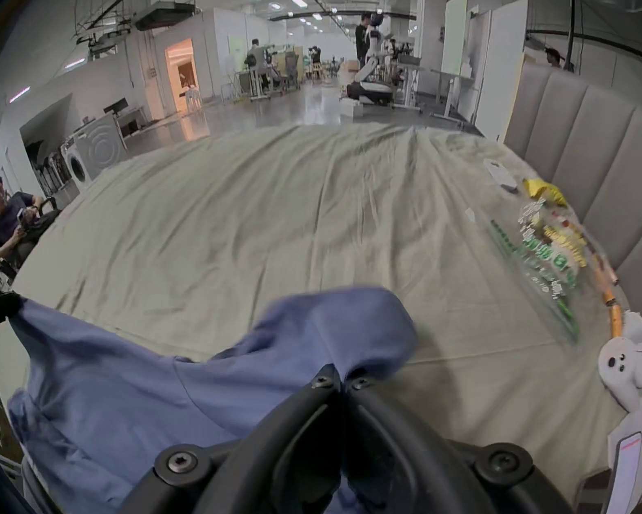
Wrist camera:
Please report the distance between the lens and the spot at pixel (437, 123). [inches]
97.5
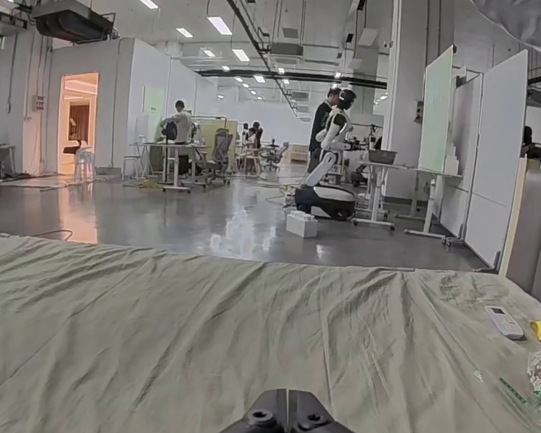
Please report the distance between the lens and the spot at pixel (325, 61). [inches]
283.4
